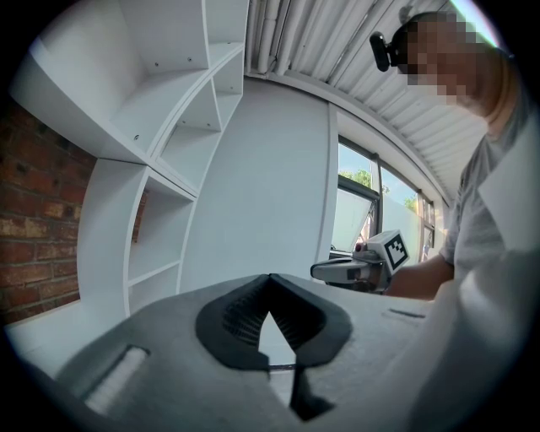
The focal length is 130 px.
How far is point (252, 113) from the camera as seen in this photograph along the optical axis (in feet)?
2.98

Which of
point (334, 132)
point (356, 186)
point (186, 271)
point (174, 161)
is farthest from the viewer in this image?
point (356, 186)

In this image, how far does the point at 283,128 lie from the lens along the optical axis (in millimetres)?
935

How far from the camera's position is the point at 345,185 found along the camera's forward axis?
1.29 meters

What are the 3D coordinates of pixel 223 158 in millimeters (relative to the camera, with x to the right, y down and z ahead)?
(-330, -397, 822)

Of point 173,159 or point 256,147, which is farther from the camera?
point 256,147

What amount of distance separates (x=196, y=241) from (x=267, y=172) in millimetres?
662

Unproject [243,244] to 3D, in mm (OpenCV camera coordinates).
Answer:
(-167, 186, 772)

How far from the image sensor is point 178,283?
403 mm

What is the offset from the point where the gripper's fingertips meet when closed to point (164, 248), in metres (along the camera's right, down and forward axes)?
(-0.419, 0.079, 0.291)

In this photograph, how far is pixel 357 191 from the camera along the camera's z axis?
1.34 m

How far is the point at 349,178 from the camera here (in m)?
1.44

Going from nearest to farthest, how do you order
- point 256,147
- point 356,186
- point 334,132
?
point 256,147 < point 334,132 < point 356,186

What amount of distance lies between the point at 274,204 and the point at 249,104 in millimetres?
953

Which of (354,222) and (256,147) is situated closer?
(256,147)

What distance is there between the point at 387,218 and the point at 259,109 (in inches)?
81.40

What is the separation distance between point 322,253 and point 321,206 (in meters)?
0.35

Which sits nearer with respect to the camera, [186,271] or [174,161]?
[174,161]

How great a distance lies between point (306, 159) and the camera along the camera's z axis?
0.94 m

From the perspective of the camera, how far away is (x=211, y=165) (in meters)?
0.80

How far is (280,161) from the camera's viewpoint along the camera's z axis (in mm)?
889

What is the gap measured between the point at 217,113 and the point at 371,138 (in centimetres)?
190.7

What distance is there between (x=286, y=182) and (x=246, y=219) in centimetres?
37.7

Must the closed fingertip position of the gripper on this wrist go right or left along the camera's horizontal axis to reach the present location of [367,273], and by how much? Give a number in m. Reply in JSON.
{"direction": "right", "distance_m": 0.153}

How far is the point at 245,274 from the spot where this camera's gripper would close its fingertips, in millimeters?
733

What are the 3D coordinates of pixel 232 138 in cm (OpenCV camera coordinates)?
(-28.2, -56.9, 85.1)

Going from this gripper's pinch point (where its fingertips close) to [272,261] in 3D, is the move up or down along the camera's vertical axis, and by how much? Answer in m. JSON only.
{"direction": "down", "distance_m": 0.247}
